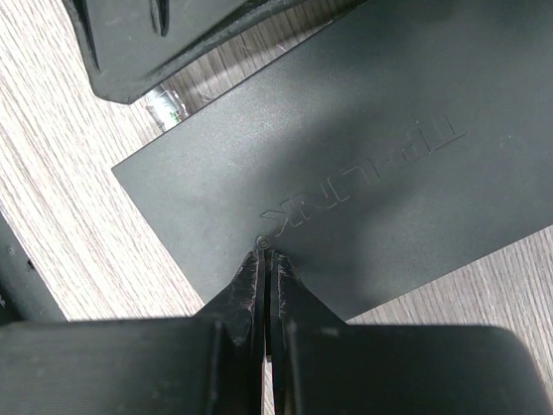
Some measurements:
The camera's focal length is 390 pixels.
Operator: I'd like the distance from the camera to point x=367, y=150. Roughly is fine.
Robot: 6 in
Operator: I want to know how far point x=204, y=65 is from the camera. Roughly is fine.
Robot: 6 in
Operator: Guess how far point x=490, y=92 is from the lens. Roughly is fine.
Robot: 5 in
Operator: How far off is point x=204, y=65 from point x=545, y=37? Roughly is fine.
Robot: 5 in
Operator: Is it point x=532, y=130 or point x=114, y=269 that's closer to the camera?
Robot: point x=532, y=130
Operator: please estimate depth for point x=545, y=37
Roughly is fine.
Robot: 5 in
